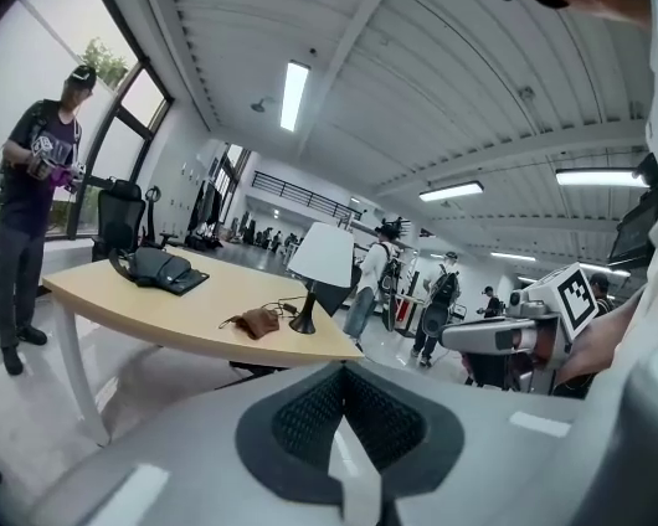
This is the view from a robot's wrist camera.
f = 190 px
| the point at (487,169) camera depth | 1.97 metres |
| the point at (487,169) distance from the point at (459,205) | 1.39 metres |
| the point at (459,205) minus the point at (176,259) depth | 2.56 metres |
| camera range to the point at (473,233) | 3.78 metres |
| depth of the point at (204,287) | 0.69 metres |
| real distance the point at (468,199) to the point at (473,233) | 1.29 metres |
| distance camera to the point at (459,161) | 2.07 metres |
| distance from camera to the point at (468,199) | 2.93 metres |
